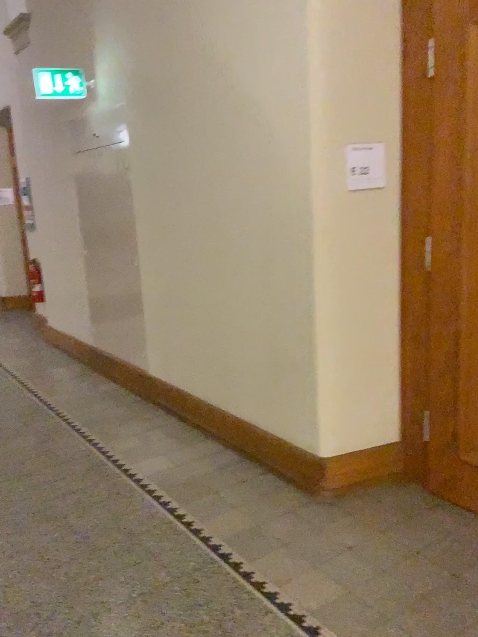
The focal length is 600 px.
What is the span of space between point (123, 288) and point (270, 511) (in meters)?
2.50

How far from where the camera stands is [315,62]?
2638mm

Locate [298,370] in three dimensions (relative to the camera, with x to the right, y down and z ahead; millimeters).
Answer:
(308, 266, 3089)

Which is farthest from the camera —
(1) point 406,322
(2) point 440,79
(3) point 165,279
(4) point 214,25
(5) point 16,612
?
(3) point 165,279

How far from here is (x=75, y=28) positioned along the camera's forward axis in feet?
16.3

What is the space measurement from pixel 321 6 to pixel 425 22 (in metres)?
0.48

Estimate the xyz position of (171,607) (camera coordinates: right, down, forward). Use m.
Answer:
(-0.26, 1.09, 2.29)

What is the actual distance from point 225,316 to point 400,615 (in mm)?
1927

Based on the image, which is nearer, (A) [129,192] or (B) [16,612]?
(B) [16,612]

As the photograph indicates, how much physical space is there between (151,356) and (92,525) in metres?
1.86

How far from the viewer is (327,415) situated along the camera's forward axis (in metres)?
2.95

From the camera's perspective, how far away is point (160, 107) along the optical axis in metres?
3.86

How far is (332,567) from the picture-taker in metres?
2.46

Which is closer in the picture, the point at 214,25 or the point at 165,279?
the point at 214,25

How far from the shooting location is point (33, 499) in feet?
10.4

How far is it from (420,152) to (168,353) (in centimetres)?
231

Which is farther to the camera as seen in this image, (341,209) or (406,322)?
(406,322)

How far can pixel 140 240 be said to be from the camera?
4.44 metres

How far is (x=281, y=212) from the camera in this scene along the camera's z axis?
3002 mm

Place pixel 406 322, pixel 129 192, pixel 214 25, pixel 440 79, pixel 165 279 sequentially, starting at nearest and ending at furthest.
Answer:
1. pixel 440 79
2. pixel 406 322
3. pixel 214 25
4. pixel 165 279
5. pixel 129 192

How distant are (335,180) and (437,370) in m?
1.04

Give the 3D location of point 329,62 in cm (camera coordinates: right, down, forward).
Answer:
(40, -113, 264)

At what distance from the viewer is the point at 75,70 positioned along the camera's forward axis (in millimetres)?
4827
